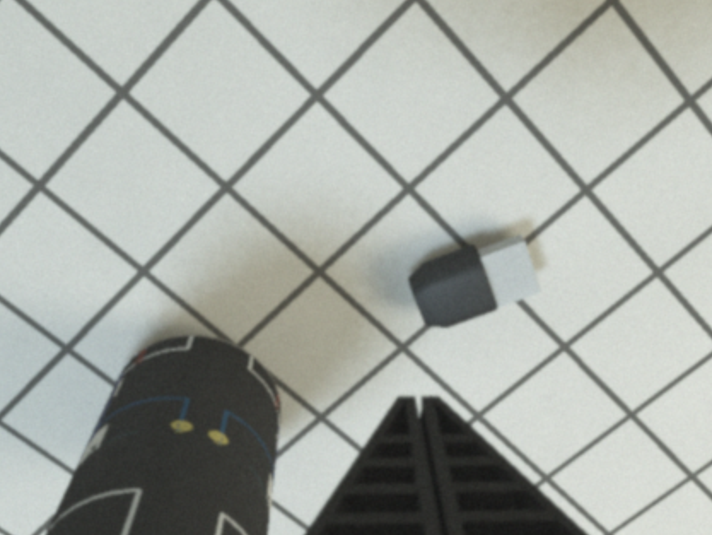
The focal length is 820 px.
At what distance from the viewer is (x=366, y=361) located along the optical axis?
0.867ft

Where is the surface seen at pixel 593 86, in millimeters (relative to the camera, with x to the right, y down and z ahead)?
(66, -50, 231)

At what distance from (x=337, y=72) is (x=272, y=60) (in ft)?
0.06

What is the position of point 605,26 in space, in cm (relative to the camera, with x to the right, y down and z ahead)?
(6.8, -6.5, 22.5)

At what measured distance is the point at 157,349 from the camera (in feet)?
0.82

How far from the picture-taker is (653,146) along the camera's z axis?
0.24 m

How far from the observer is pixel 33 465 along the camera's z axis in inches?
10.91

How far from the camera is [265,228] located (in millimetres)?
246

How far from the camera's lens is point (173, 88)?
230 millimetres

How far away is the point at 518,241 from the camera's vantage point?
0.778 ft

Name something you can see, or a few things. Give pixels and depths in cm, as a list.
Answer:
- plug (473, 282): 23.8 cm

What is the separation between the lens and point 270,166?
239 millimetres

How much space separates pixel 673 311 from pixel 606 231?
0.04m
